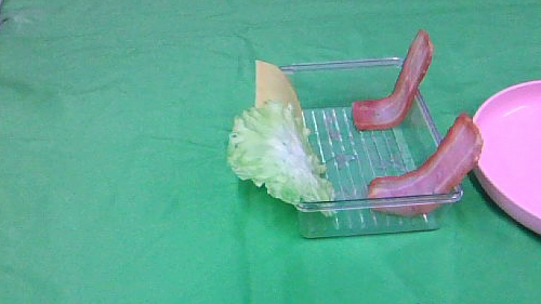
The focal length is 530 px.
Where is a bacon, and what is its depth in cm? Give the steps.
Location: (373, 115)
Edge pixels: (362, 129), (433, 49)
Size in pixels = √((433 - 362)² + (129 - 49)²) = 107 px
True size ≈ 10.1 cm
Distance = focal length × true size / size in pixels = 530 × 10.1 / 107 = 50.0 cm
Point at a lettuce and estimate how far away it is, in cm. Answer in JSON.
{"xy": [269, 150], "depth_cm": 43.8}
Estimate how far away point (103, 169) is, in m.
0.507
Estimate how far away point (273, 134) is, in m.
0.451
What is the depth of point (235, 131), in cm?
45.0
